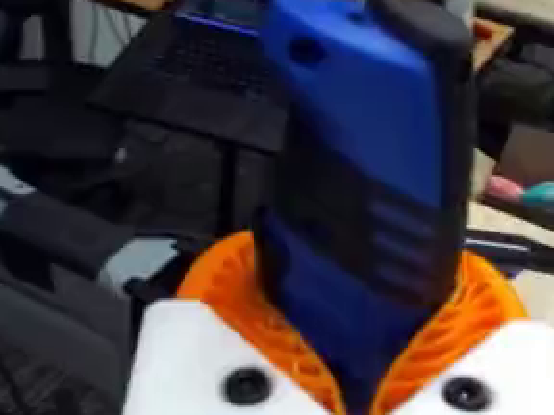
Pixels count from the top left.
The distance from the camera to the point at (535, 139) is 117.5 centimetres.
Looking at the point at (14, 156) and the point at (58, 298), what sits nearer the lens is the point at (58, 298).
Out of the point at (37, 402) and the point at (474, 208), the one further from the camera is the point at (37, 402).
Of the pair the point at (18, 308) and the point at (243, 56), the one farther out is the point at (243, 56).
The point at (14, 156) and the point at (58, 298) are 125.4 centimetres apart.
